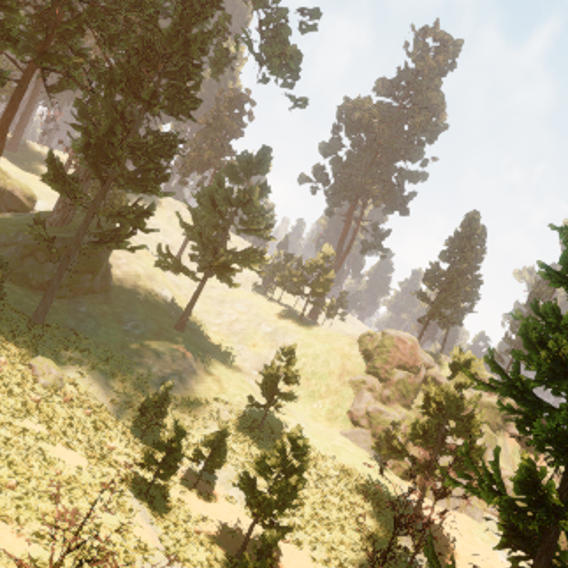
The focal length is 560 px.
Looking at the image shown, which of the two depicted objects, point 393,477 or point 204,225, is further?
point 204,225

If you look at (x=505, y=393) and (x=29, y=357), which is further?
(x=29, y=357)

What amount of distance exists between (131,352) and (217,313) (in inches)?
718

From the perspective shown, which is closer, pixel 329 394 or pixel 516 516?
pixel 516 516

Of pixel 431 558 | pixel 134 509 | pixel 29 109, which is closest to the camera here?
pixel 431 558

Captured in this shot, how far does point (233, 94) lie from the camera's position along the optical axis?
227 ft

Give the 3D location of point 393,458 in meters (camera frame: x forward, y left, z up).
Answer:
(44.83, -8.97, -14.31)

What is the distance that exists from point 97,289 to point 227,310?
16.1m

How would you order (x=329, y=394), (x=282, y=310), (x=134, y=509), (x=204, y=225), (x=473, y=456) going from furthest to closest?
(x=282, y=310), (x=329, y=394), (x=204, y=225), (x=473, y=456), (x=134, y=509)

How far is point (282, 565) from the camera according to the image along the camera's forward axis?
25590mm

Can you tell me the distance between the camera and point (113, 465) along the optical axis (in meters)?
25.6

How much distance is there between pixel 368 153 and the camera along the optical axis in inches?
3008

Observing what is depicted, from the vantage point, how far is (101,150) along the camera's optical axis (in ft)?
113

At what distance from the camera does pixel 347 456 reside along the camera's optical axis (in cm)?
3960

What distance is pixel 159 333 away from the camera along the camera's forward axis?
44000mm

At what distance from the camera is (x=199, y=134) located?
6814 centimetres

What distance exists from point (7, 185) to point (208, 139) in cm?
2625

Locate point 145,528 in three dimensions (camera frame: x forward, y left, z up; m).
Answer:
(21.41, 5.31, -9.47)

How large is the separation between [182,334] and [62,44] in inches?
871

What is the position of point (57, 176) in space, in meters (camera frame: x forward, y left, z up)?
(35.31, 13.74, 6.40)

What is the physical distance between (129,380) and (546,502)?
89.1 ft

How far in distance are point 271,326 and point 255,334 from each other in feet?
8.85

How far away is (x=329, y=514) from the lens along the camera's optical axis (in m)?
31.6
